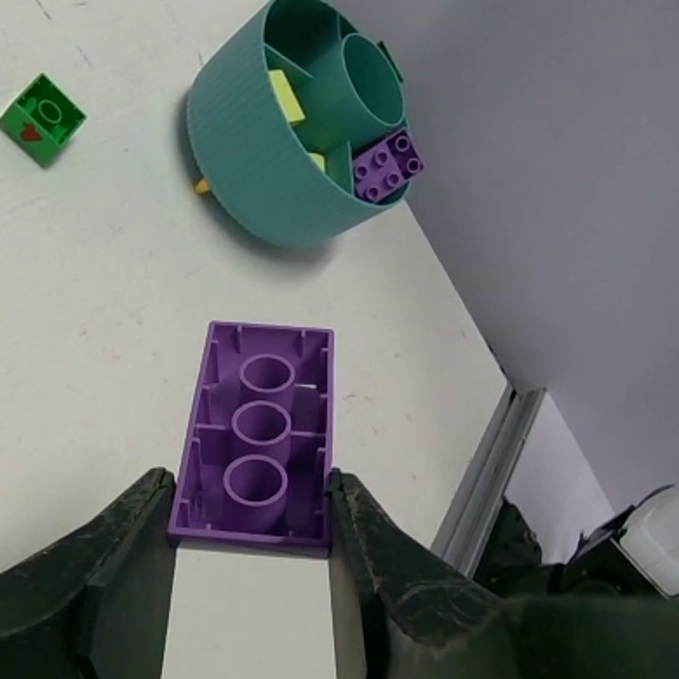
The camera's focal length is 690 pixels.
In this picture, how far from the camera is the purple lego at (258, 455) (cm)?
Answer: approx. 15.2cm
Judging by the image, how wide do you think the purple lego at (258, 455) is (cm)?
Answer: approx. 3.2cm
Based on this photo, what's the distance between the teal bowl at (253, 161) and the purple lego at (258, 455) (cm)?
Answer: approx. 31.2cm
